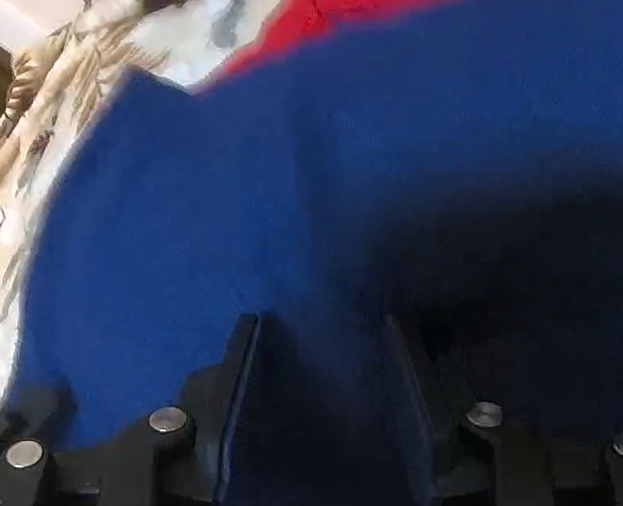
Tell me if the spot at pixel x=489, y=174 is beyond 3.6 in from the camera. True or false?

True.

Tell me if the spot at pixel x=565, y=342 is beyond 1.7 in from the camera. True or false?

True.

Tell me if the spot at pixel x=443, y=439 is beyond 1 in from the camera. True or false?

True.

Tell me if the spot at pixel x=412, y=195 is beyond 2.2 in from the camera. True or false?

True.

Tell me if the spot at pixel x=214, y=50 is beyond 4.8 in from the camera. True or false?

True.

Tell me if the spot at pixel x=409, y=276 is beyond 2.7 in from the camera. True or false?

True.

